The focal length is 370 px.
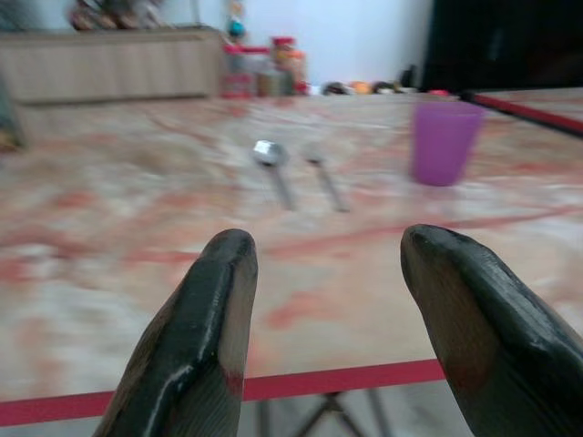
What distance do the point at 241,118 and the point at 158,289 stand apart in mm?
551

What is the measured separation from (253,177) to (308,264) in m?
0.190

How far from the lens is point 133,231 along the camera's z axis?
318mm

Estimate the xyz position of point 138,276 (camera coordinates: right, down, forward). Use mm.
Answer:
(-108, 41, 258)

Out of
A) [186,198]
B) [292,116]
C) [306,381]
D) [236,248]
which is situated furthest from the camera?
[292,116]

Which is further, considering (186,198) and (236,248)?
(186,198)

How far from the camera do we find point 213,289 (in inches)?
2.63

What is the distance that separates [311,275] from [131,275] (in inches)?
4.96

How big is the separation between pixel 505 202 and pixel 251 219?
250 millimetres

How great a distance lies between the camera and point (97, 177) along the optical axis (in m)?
0.438

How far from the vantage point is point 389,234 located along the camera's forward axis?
0.306 m

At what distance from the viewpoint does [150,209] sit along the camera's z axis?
1.165 feet

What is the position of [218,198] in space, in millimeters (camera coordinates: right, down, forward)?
(-76, -18, 376)

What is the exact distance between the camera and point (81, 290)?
24.4 centimetres

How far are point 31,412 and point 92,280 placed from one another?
0.092 meters

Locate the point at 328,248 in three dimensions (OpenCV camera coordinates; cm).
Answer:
(2.7, 2.5, 28.5)

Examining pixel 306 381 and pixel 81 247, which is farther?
pixel 81 247

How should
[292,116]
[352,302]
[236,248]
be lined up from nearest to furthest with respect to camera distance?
[236,248], [352,302], [292,116]

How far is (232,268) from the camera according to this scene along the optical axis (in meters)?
0.073

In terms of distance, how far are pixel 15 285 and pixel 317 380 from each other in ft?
0.698

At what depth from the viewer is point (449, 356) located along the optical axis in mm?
75

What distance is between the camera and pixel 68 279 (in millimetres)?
254
